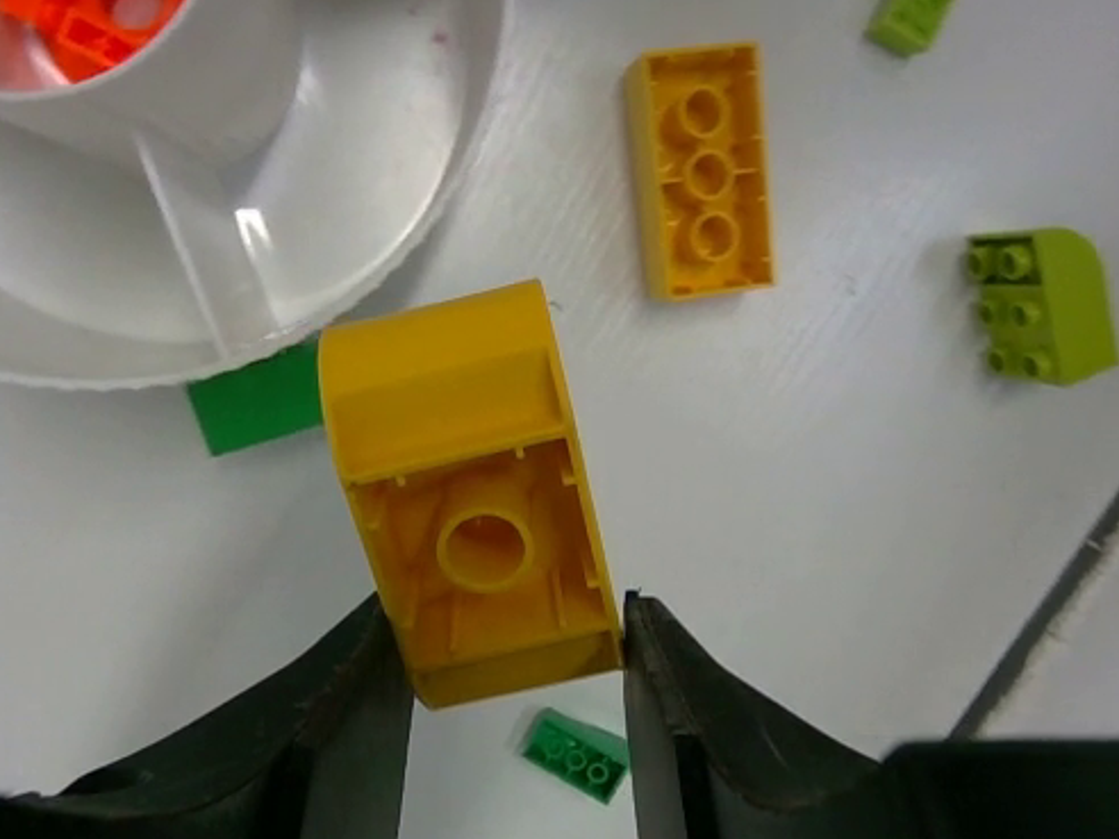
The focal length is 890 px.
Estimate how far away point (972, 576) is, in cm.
30.4
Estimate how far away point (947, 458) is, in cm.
29.2
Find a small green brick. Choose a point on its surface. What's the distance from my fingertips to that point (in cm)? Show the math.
Where the fingertips would meet: at (518, 614), depth ≈ 14.9 cm
Small green brick: at (1042, 308), depth ≈ 25.6 cm
Forward = object depth - fingertip depth = 25.6 - 14.9 = 10.7 cm
Right of the fingertips ≈ 14.7 cm
Down from the fingertips ≈ -7.5 cm
Distance = sqrt(forward^2 + right^2 + down^2) = sqrt(10.7^2 + 14.7^2 + (-7.5)^2) = 19.7 cm
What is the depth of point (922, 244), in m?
0.274
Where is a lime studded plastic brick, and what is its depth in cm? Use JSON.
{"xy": [906, 23], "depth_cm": 24.8}
